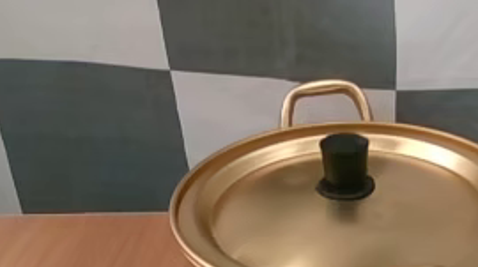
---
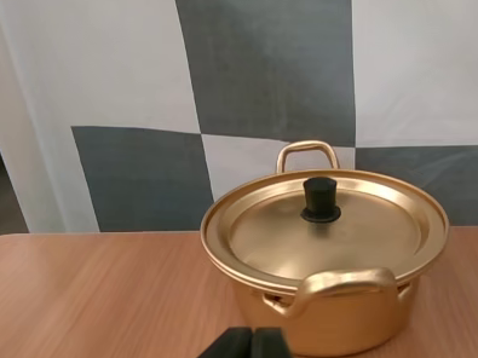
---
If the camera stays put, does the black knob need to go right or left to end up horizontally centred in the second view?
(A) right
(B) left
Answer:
B
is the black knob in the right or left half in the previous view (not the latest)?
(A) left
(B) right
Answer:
B
